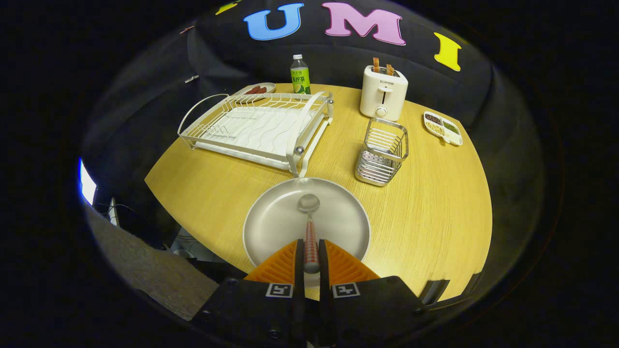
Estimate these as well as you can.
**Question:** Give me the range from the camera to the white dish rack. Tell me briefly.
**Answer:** That's 41.1 cm.

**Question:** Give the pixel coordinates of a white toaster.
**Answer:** (383, 92)

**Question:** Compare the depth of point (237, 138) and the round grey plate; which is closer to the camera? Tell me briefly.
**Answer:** The round grey plate is the nearer one.

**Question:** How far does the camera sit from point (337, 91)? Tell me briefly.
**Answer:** Roughly 55.3 cm.

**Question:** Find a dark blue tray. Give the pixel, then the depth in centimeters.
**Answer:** I can't tell, because I don't see any dark blue tray.

